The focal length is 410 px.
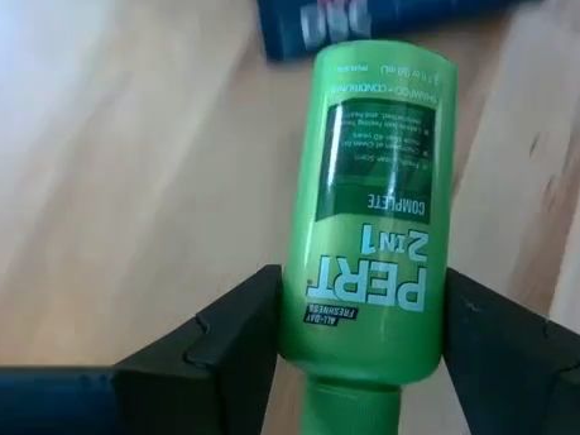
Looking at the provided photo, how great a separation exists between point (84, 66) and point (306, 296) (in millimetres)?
111

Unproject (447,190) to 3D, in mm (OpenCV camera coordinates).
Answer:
(39, -7, 98)

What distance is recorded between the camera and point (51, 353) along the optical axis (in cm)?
12.1

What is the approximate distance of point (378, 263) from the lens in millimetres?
89

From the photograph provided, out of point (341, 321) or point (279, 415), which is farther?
point (279, 415)

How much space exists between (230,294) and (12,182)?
0.09 metres

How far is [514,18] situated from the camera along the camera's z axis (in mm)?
161

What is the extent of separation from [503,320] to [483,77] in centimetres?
11.6

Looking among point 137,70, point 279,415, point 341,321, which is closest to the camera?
point 341,321

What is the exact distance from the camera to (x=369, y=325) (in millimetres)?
86

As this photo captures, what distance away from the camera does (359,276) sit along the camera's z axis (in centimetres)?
8.9

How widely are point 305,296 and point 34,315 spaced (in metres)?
0.08

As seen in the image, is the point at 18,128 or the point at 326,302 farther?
the point at 18,128

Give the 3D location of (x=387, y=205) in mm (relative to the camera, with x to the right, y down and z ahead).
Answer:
(22, -3, 91)

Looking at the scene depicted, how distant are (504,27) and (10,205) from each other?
0.19m

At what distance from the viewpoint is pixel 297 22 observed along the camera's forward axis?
0.466 feet

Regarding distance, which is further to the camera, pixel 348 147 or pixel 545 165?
pixel 545 165

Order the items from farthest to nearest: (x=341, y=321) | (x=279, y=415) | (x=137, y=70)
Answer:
(x=137, y=70)
(x=279, y=415)
(x=341, y=321)

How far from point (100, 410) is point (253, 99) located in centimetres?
12.2

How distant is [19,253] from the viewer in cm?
12.6

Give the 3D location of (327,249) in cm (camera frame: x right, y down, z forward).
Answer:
(0.9, 0.7, 9.2)

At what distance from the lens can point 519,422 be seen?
6.3 cm

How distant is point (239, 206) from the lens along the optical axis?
135 mm
